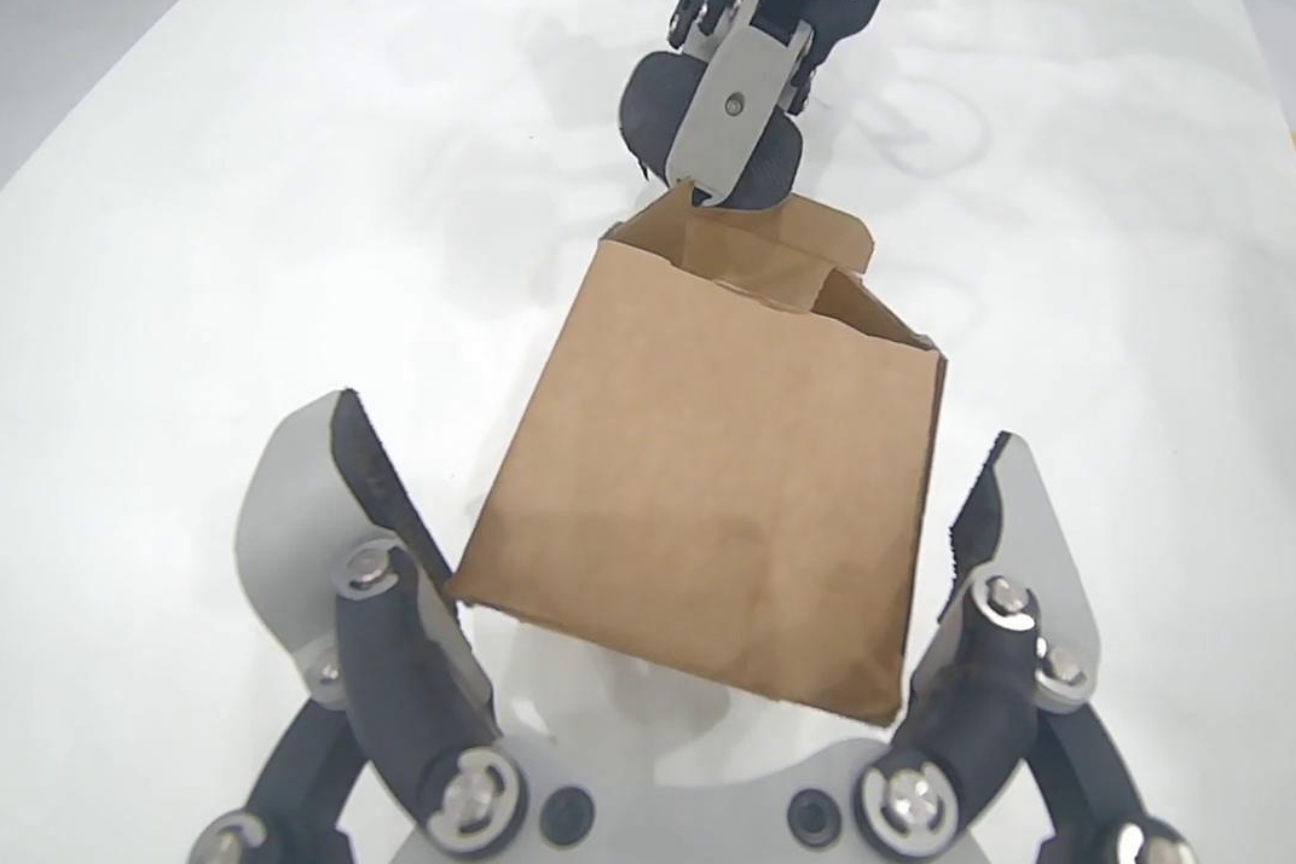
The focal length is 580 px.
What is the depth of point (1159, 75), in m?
0.333
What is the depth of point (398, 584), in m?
0.078
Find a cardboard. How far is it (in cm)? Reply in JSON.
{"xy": [709, 494], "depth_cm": 10.6}
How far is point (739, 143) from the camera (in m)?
0.163
